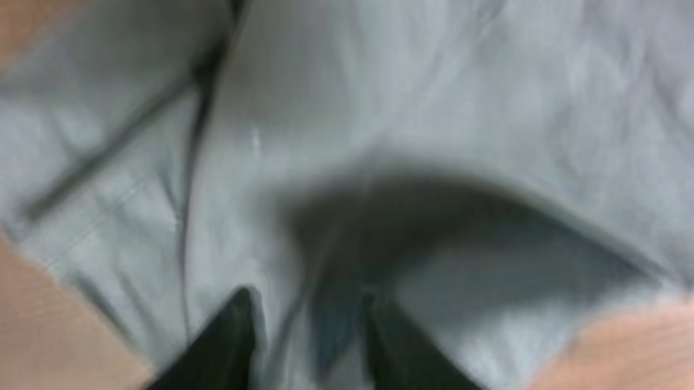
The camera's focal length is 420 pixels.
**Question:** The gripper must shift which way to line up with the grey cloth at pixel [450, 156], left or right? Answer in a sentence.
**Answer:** To reach the grey cloth at pixel [450, 156], the hand has to go right.

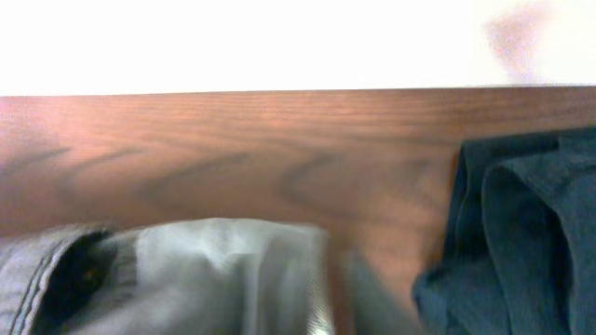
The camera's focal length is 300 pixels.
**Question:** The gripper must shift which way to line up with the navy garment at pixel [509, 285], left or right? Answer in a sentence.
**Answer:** To reach the navy garment, the hand has to go right.

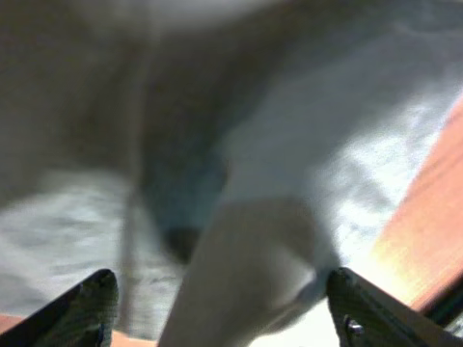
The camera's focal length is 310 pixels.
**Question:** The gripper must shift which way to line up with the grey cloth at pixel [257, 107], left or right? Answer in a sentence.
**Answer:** To reach the grey cloth at pixel [257, 107], the hand has to go right.

